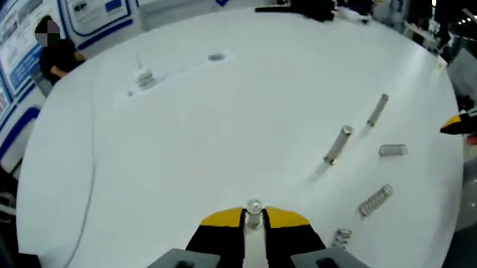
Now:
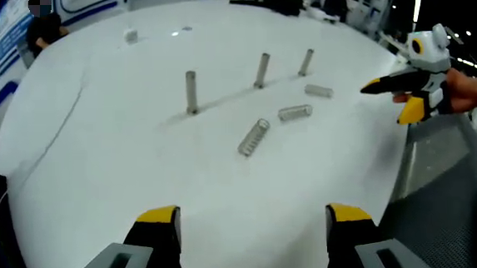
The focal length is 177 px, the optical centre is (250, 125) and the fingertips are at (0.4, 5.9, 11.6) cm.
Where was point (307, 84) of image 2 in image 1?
[381, 145]
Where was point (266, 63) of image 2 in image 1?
[344, 141]
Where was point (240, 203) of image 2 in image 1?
out of view
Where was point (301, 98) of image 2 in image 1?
[377, 167]
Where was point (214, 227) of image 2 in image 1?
out of view
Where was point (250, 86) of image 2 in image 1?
[321, 162]
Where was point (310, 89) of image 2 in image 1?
[385, 151]
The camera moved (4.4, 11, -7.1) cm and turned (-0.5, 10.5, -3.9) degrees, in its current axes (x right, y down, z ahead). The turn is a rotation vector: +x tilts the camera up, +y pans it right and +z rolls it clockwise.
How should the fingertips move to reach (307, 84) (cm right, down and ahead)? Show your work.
In image 1: (381, 145)
Lens distortion: too large to triangulate
Depth by eye: about 29.7 cm
Right of the camera: about 10.1 cm
Down from the camera: about -7.3 cm
Offset = (right, down, depth) - fingertips = (10.1, -7.3, 29.7) - (0.4, 5.9, 11.6) = (9.7, -13.2, 18.1) cm
Between the fingers? no
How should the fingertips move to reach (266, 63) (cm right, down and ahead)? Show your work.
In image 1: (344, 141)
Lens distortion: large, but it mostly cancels out here
Without the rotation = (344, 141) rotated by (0.5, -10.5, 3.9) degrees = (305, 143)
Shift in y = 143 - 63 = 80 px
Pixels from centre = 143 - 125 = 18 px
Depth = (focal length * move down - pixels from centre * move ahead) / shift = (177 * 11 - 18 * (-7.1)) / 80 = (1947 - (-127.8)) / 80 = 2074.8 / 80 = 25.9 cm
Right of the camera: about 2.5 cm
Down from the camera: about -9.5 cm
Offset = (right, down, depth) - fingertips = (2.5, -9.5, 25.9) - (0.4, 5.9, 11.6) = (2.1, -15.4, 14.3) cm
Between the fingers? no
